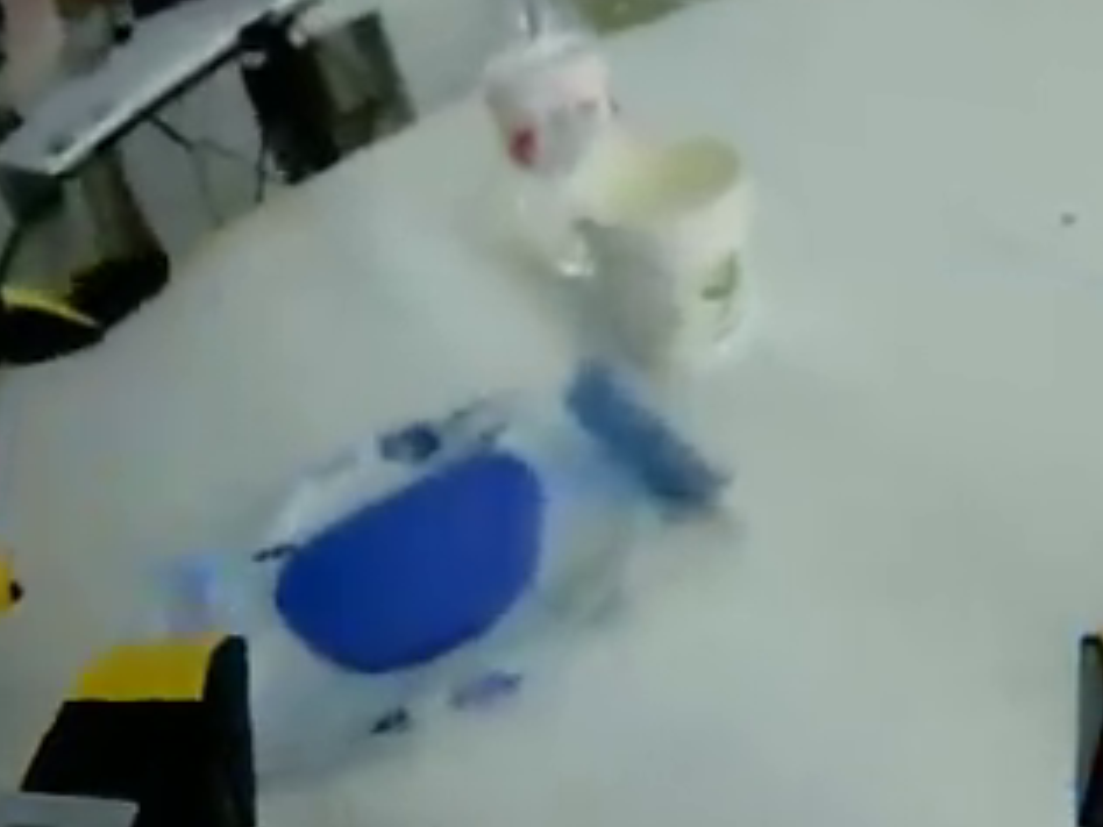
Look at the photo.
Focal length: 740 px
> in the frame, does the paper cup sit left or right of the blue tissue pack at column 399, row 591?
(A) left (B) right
B
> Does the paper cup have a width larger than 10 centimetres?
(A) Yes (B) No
B
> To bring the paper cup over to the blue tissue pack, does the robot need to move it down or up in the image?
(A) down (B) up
A
